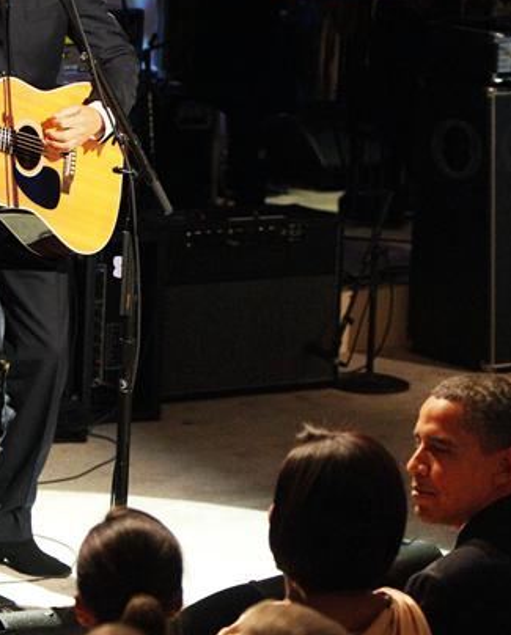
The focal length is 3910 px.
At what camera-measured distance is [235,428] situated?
13099 millimetres

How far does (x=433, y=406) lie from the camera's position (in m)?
7.14

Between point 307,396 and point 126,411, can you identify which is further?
point 307,396

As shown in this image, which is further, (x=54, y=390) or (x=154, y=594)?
(x=54, y=390)

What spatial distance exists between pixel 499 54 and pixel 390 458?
8.15 metres

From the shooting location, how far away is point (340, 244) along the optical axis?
1417cm

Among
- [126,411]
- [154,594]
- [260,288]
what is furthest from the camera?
[260,288]

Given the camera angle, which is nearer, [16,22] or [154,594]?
[154,594]

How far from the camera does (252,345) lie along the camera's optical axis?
1389 centimetres

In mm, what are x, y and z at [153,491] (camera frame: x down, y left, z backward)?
(515, 303, -11583)

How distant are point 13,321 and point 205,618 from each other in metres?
2.88

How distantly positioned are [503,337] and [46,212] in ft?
17.6

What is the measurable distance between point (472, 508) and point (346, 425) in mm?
6145

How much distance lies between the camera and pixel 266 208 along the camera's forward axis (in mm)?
14040

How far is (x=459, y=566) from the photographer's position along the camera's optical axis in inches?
255

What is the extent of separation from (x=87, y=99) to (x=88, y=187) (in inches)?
9.1

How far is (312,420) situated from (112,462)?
128 centimetres

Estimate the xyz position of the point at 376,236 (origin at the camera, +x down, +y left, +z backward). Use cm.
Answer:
(-29, -44, -1416)

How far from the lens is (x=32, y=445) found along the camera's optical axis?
32.6ft

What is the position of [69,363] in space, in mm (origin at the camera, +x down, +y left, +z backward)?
(149, 596, -12548)

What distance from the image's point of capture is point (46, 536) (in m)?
10.7

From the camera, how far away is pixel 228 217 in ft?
45.0

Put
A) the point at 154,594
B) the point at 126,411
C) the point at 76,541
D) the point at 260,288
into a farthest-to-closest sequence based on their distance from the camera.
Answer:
the point at 260,288
the point at 76,541
the point at 126,411
the point at 154,594
